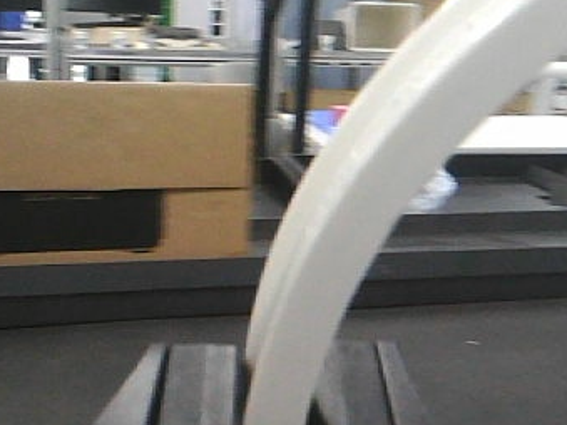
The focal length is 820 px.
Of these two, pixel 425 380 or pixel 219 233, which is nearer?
pixel 425 380

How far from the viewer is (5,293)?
3.051 ft

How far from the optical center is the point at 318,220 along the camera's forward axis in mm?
82

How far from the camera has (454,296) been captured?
3.593ft

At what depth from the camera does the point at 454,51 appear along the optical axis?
3.08 inches

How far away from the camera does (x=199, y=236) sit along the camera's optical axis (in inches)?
39.65

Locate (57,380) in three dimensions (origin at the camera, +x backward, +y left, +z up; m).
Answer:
(-0.852, 0.231, -0.172)

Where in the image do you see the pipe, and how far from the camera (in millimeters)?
(385,141), 79 millimeters

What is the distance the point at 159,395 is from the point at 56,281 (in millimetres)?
886

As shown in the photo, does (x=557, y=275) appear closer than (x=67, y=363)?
No

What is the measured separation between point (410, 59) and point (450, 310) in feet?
3.38

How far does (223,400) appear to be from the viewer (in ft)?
0.30

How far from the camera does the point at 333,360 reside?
0.321ft

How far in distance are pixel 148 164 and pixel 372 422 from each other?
89.8cm

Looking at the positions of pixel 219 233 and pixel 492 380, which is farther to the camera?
pixel 219 233

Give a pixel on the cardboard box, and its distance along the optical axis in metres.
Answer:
(42, 133), 0.925 metres

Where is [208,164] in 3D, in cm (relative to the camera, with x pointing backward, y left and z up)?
(-98.7, 9.0, 5.7)

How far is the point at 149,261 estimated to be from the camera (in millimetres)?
971

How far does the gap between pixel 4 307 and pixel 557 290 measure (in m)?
0.71
